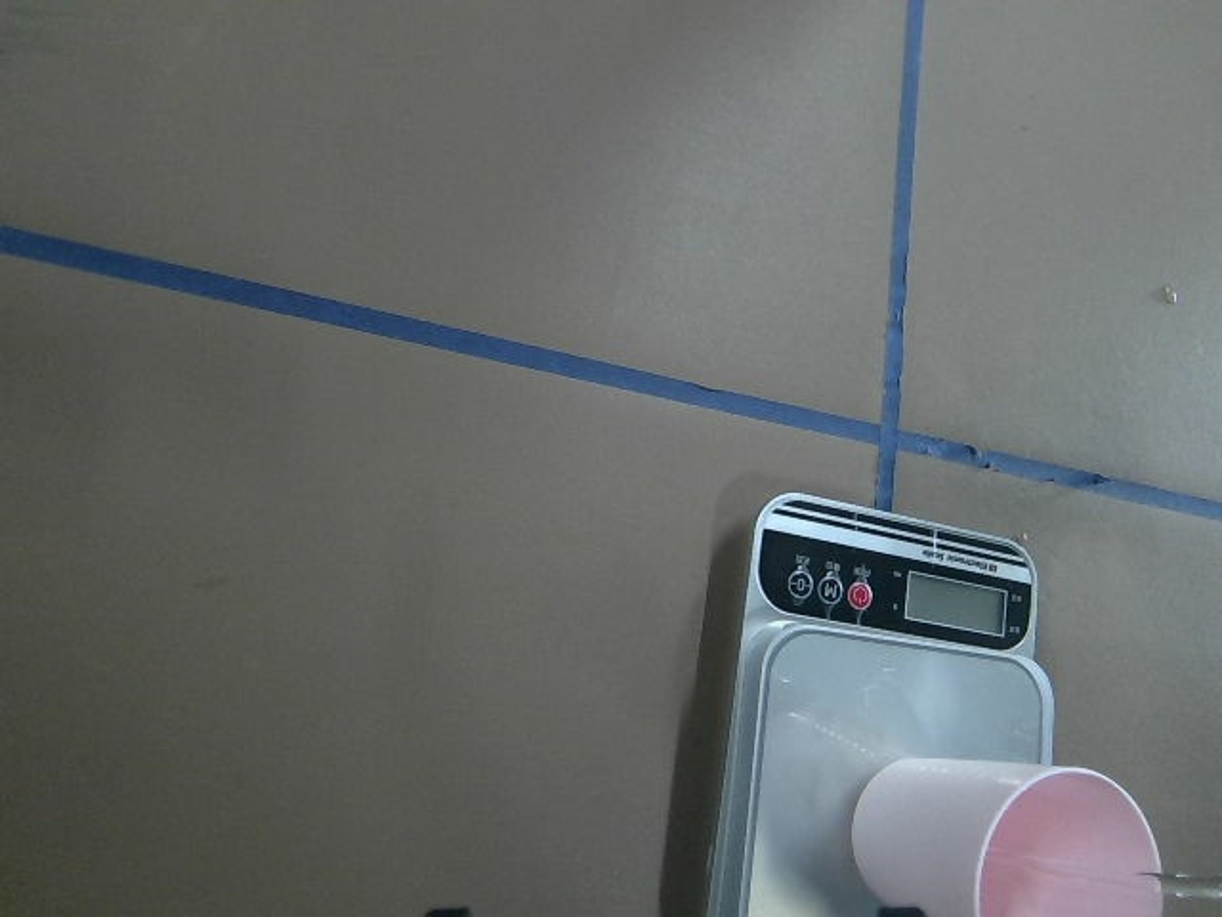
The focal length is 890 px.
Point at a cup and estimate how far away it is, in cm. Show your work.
Location: (957, 839)
Endpoints: (852, 837), (1152, 837)
Size in the image = 1152 - 852 = 300 px
Actual size ≈ 10.1 cm
Depth = focal length · actual size / size in the image = 890 · 10.1 / 300 = 30.0 cm
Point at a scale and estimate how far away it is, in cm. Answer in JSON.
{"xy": [888, 640], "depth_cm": 37.3}
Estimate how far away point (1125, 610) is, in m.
0.46
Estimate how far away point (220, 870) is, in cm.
30.6
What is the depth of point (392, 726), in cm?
33.1
